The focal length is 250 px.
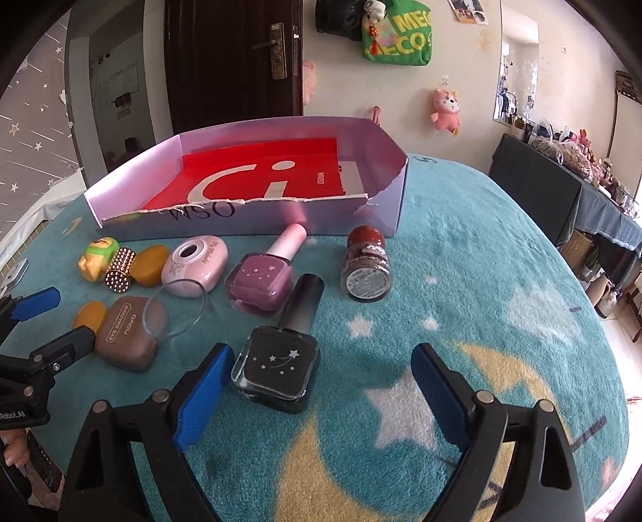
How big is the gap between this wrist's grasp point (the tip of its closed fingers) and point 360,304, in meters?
0.04

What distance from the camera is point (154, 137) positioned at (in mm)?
1117

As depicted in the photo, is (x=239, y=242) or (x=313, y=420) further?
(x=239, y=242)

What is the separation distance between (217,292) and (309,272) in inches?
2.51

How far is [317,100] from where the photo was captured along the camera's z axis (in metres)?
1.00

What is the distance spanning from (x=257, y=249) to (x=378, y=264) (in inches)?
3.83

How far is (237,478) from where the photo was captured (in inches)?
2.97

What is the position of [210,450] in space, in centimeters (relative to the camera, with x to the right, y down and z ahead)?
(-5.1, 7.8, 8.4)

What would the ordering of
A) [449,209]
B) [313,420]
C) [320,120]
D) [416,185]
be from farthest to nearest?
1. [320,120]
2. [416,185]
3. [449,209]
4. [313,420]

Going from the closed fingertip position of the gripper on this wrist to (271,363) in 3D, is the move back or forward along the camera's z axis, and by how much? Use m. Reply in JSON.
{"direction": "back", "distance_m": 0.031}

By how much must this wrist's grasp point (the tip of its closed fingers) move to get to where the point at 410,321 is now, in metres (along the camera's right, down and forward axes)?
(0.051, -0.012, 0.007)

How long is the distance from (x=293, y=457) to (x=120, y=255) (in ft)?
0.63

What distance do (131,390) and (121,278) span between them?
0.09 m

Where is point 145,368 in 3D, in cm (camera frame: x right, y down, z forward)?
(-10.1, 5.1, 10.7)

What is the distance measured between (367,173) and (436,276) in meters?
0.19

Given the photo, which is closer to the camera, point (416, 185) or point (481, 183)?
point (416, 185)

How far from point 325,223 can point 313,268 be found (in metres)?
0.04

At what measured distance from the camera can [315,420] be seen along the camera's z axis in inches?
3.85

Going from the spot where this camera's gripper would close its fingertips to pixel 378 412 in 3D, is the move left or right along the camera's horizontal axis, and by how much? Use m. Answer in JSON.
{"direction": "right", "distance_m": 0.025}

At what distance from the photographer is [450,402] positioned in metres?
0.07

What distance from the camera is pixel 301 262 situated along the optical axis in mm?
174

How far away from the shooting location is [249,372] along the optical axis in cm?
9.5

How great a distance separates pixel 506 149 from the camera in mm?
937

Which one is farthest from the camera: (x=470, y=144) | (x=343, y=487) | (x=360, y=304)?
(x=470, y=144)

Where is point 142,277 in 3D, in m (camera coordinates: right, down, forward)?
(-0.132, -0.001, 0.145)

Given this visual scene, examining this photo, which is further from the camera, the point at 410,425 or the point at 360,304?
the point at 360,304

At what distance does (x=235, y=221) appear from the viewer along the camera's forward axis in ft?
0.59
